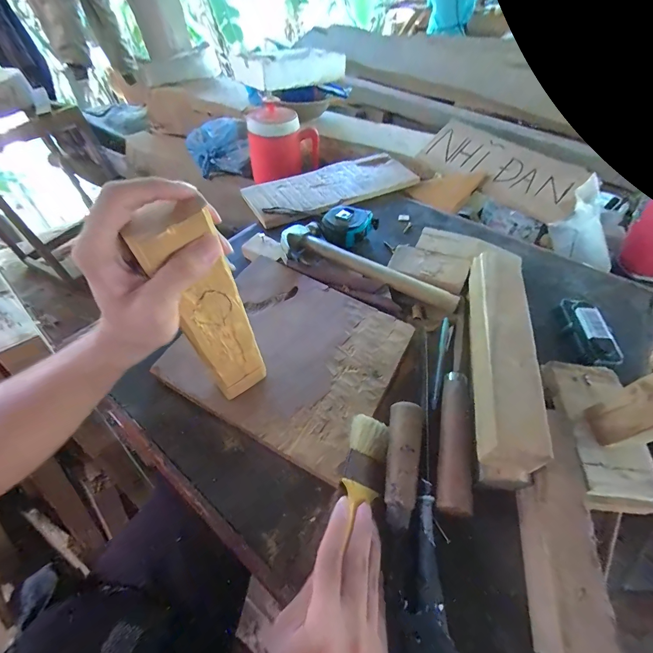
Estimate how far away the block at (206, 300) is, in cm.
28.5
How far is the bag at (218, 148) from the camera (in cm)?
106.6
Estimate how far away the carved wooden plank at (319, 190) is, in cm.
67.5
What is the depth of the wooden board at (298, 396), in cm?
40.5
